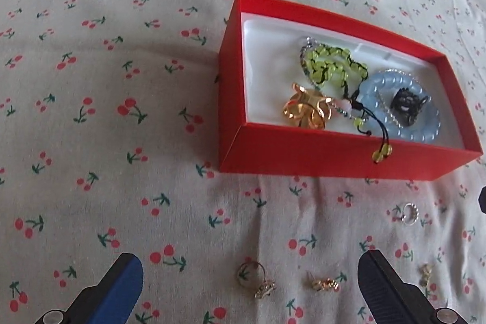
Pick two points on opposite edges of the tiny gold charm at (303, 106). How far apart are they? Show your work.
True size ~ 2.4 cm
Endpoints: (287, 101), (330, 116)
Size in pixels = sqrt((330 - 287)**2 + (116 - 101)**2) = 46 px
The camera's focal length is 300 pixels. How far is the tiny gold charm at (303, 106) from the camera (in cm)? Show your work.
Distance = focal length * true size / size in pixels = 300 * 2.4 / 46 = 15.7 cm
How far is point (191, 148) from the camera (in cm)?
17.0
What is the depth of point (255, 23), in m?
0.17
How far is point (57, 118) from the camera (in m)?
0.15
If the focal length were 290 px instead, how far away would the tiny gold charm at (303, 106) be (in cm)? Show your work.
Distance = focal length * true size / size in pixels = 290 * 2.4 / 46 = 15.1 cm
